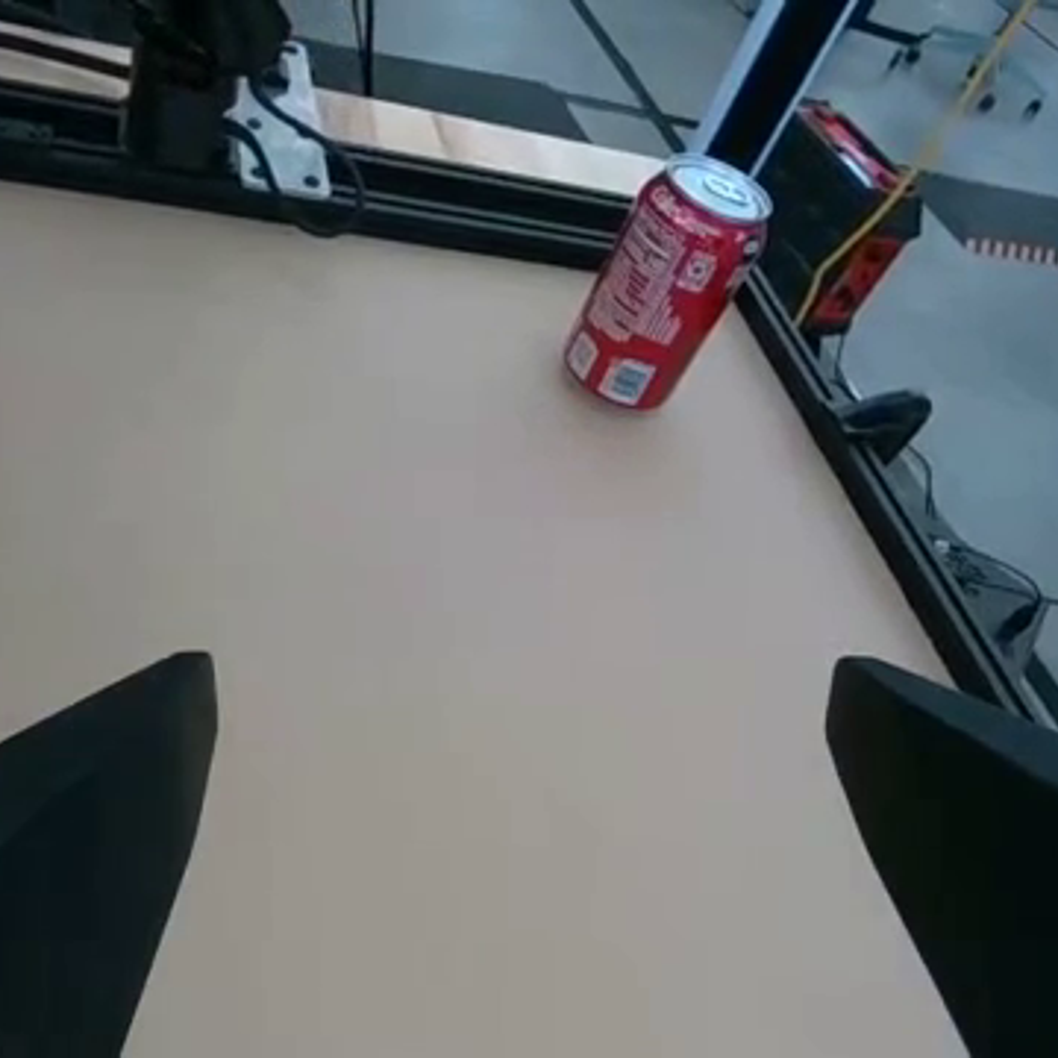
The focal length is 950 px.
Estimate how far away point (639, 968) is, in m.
0.32
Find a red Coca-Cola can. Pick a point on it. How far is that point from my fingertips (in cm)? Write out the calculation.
Where the fingertips would meet: at (526, 702), depth ≈ 10.9 cm
Red Coca-Cola can: at (692, 245), depth ≈ 44.4 cm
Ahead = object depth − fingertip depth = 44.4 − 10.9 = 33.5 cm
Right of the fingertips ≈ 11.0 cm
Down from the fingertips ≈ -15.7 cm
Distance = √(ahead² + right² + down²) = √(33.5² + 11.0² + (-15.7)²) = 38.6 cm
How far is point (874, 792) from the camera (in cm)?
9.6
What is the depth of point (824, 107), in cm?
240.8
